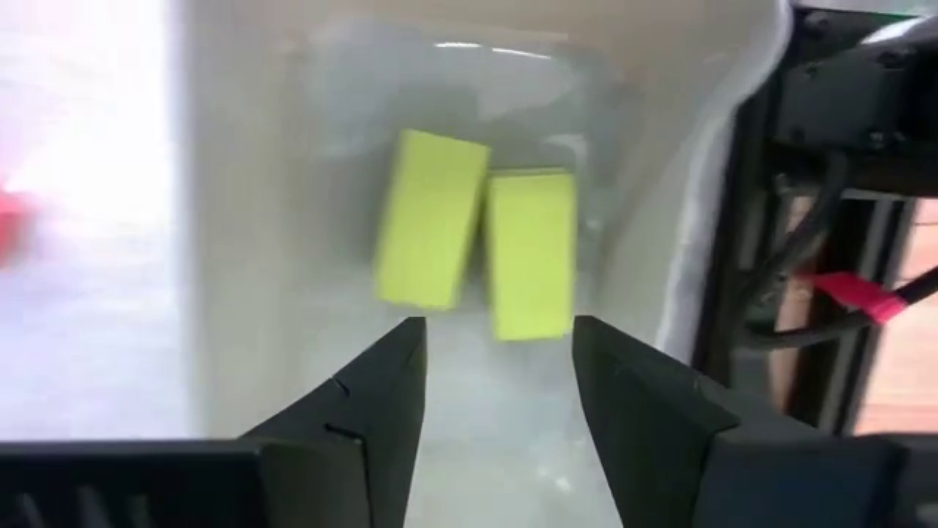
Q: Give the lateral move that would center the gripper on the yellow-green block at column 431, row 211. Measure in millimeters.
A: It's 22 mm to the left.
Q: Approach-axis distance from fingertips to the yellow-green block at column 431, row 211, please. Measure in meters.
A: Close to 0.067 m.
